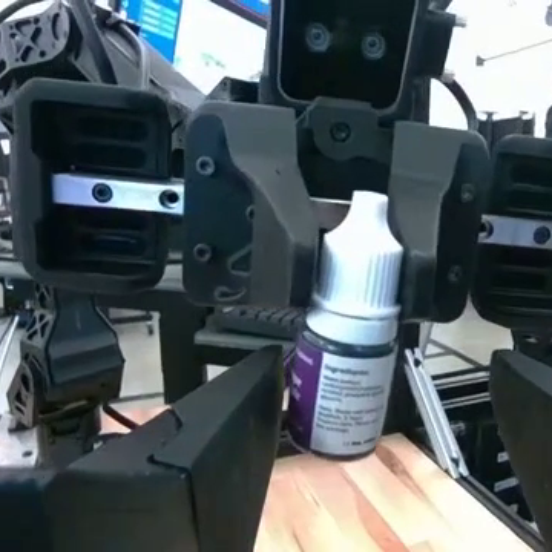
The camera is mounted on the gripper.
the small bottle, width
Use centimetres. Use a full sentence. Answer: The real width of the small bottle is roughly 1.6 centimeters.
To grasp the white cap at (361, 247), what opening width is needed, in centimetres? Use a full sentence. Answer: The white cap at (361, 247) measures 1.4 centimeters across.
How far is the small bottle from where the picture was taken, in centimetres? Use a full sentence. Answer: From the viewpoint of this photo, the small bottle is 8.3 centimeters away.
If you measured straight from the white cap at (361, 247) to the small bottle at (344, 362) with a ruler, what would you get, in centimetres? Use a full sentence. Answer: The Euclidean distance from the white cap at (361, 247) to the small bottle at (344, 362) measures 1.9 centimeters.
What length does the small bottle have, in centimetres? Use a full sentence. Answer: The object referred to as the small bottle is roughly 4.7 centimeters long.
